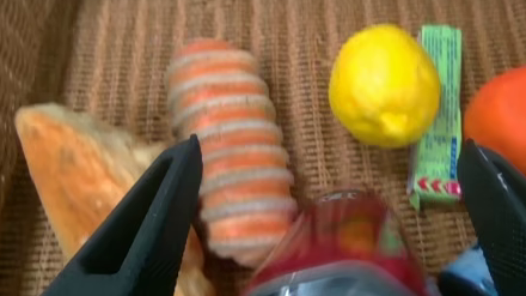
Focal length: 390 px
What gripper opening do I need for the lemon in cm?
6.9 centimeters

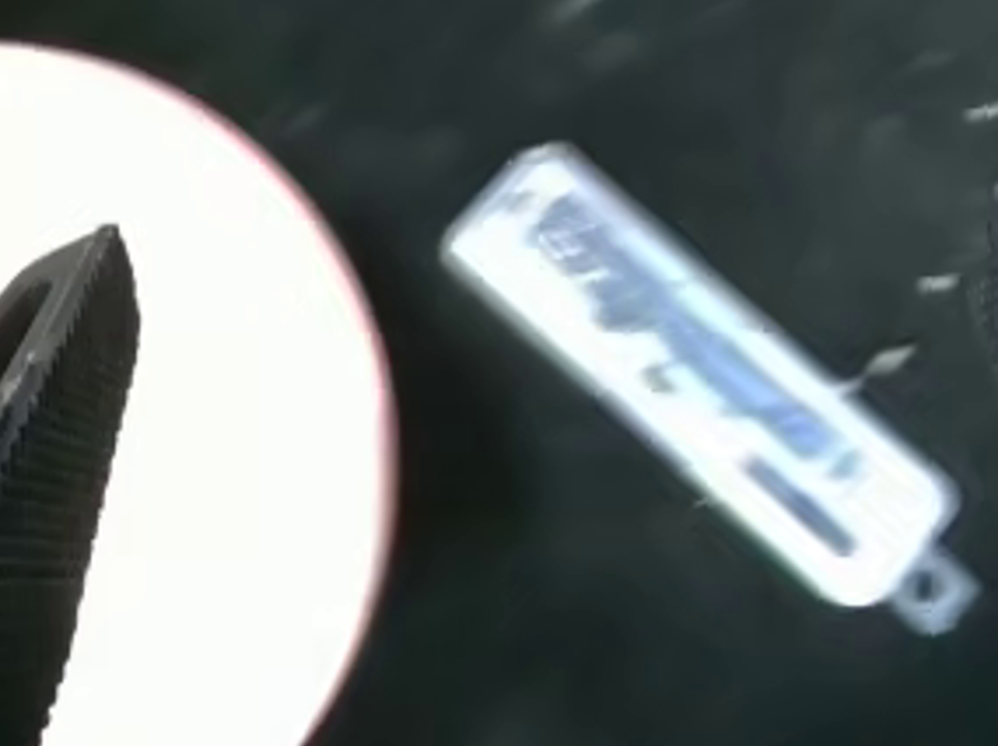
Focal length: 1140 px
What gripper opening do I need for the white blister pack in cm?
4.0 centimeters

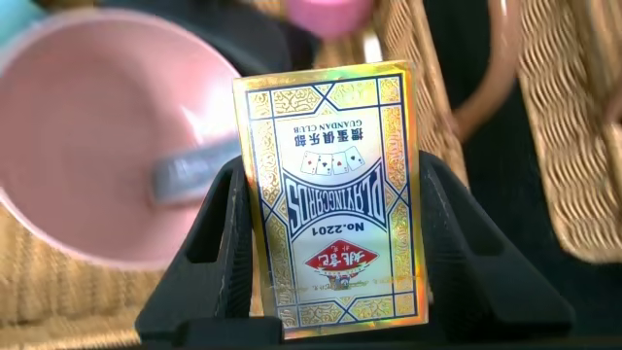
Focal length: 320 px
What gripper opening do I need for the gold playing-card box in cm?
5.6 centimeters

